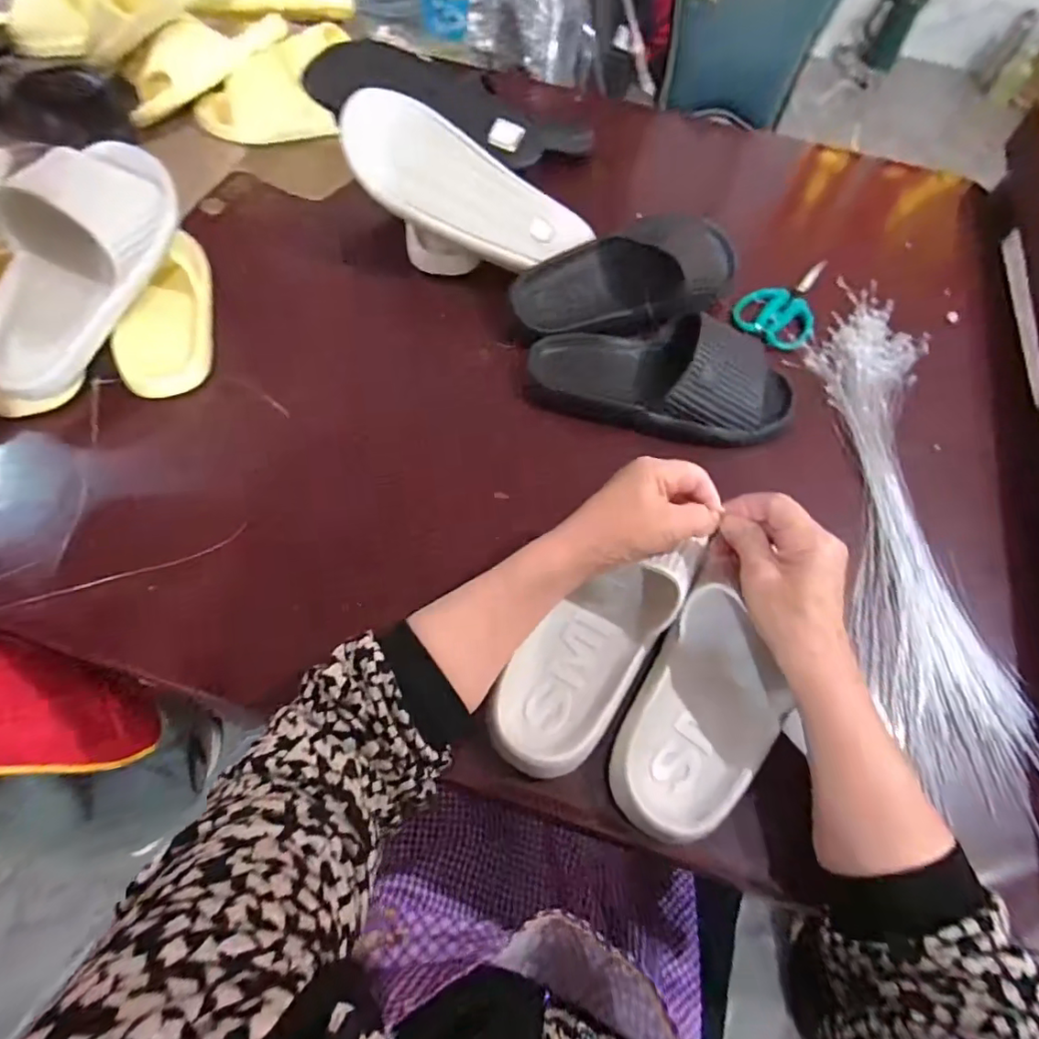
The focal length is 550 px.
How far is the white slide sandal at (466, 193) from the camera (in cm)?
61.4
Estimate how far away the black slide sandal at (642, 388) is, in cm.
53.7
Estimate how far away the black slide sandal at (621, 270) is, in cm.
58.2
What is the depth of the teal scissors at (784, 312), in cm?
63.6
